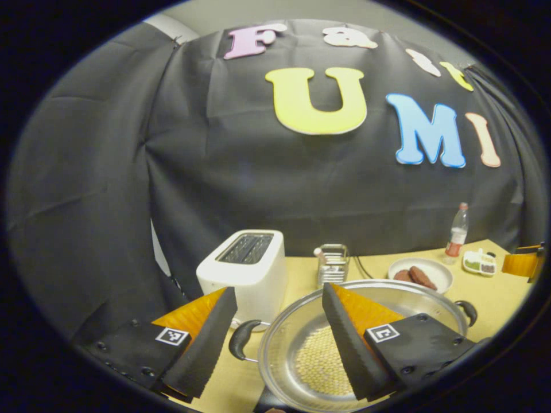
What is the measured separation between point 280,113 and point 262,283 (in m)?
0.54

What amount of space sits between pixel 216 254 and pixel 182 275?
511mm

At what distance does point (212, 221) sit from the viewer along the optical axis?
2.048 ft

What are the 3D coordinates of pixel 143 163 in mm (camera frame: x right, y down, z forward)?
(-513, -193, 564)

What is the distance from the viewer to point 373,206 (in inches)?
21.85

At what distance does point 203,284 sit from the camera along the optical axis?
263 millimetres

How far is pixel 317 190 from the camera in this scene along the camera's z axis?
1.877 feet

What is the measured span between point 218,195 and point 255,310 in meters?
0.44

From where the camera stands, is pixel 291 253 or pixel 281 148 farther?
pixel 291 253

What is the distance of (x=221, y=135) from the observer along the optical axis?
55.0 centimetres

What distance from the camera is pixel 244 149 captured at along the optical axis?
0.56m

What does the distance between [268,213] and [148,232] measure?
0.47m

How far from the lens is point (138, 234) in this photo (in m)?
0.52

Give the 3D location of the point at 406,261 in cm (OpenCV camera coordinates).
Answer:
(42.5, 19.8, 45.7)

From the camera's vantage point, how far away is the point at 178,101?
20.99 inches

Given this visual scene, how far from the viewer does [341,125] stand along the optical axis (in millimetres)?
507

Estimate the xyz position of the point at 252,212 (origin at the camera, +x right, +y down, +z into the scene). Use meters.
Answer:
(-0.075, 0.023, 0.604)

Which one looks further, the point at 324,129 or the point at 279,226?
the point at 279,226

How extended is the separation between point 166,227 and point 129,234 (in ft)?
0.54

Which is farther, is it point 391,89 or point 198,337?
point 391,89

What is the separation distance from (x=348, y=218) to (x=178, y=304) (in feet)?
2.63
